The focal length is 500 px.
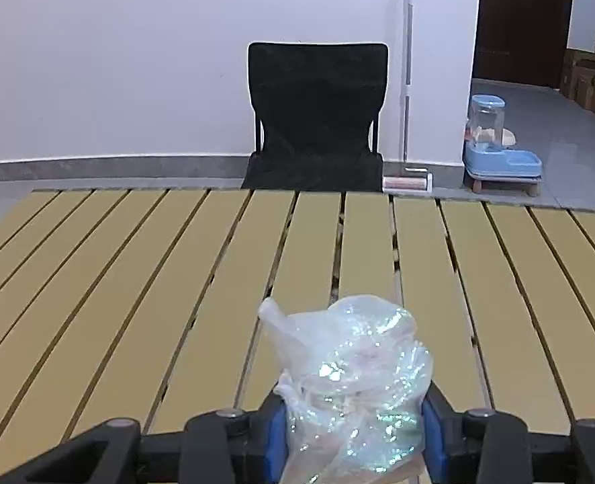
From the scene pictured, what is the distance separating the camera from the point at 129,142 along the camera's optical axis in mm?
1951

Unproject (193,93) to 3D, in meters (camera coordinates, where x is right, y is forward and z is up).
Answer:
(-0.400, 1.815, 0.561)

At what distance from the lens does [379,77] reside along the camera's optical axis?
1234mm

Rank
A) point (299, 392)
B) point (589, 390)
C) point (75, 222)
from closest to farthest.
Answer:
point (299, 392) → point (589, 390) → point (75, 222)

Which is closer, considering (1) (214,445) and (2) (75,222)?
(1) (214,445)

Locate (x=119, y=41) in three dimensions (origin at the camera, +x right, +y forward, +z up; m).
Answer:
(-0.697, 1.740, 0.769)

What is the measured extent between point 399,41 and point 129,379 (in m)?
1.56

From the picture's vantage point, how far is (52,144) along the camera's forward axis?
2002 millimetres

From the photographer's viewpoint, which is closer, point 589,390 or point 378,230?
point 589,390

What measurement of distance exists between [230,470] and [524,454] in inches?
2.07

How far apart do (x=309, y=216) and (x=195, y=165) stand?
1474mm

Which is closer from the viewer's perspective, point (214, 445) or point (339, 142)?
point (214, 445)

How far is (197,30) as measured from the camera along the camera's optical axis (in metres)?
1.69

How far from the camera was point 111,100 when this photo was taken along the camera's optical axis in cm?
186.7

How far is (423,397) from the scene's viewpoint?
12.6cm

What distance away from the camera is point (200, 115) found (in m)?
1.86

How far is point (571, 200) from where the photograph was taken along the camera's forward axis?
71.63 inches

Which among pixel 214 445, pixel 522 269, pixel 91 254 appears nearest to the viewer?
pixel 214 445

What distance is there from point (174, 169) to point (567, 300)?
177.2 centimetres

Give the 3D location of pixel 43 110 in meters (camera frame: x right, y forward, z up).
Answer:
(-1.109, 1.922, 0.571)

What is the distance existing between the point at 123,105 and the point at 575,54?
345.6 cm

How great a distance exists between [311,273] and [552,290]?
23.8 centimetres

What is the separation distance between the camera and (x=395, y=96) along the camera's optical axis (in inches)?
67.21
